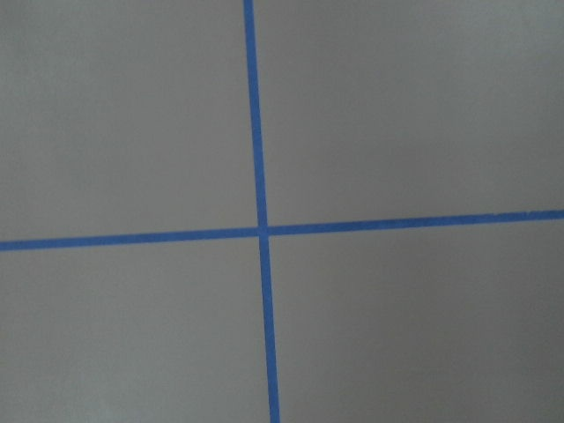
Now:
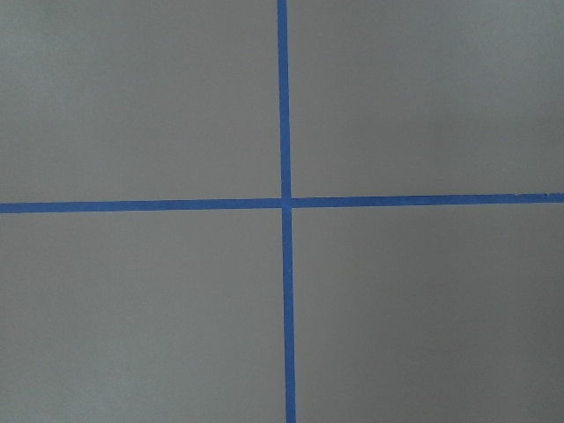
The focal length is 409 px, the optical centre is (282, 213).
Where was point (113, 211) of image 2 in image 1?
[90, 246]
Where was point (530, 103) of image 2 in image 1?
[507, 121]
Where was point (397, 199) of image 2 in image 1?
[374, 223]
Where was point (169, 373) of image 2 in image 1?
[153, 405]
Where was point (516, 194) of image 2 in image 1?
[495, 213]
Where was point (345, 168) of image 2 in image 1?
[320, 194]
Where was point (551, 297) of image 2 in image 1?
[534, 316]
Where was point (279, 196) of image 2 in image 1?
[256, 224]
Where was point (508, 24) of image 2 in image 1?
[481, 41]
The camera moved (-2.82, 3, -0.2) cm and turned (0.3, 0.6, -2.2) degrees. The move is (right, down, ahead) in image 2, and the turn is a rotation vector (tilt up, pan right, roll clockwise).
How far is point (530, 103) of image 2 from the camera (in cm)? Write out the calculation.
In image 1: (507, 121)
Lens distortion: small
With the camera's turn undone = (507, 121) rotated by (-0.3, -0.6, 2.2) degrees = (505, 132)
Parallax in y = 132 - 103 = 29 px
Pixels from centre = 132 - 213 = -81 px
Depth = (focal length · move down - pixels from centre · move ahead) / parallax = (409 · 3 - (-81) · (-0.2)) / 29 = (1227 - 16.2) / 29 = 1210.8 / 29 = 41.8 cm
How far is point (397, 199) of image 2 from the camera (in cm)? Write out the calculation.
In image 1: (374, 223)
Lens distortion: small
With the camera's turn undone = (374, 223) rotated by (-0.3, -0.6, 2.2) degrees = (369, 229)
Parallax in y = 229 - 199 = 30 px
Pixels from centre = 229 - 213 = 16 px
Depth = (focal length · move down - pixels from centre · move ahead) / parallax = (409 · 3 - 16 · (-0.2)) / 30 = (1227 - (-3.2)) / 30 = 1230.2 / 30 = 41.0 cm
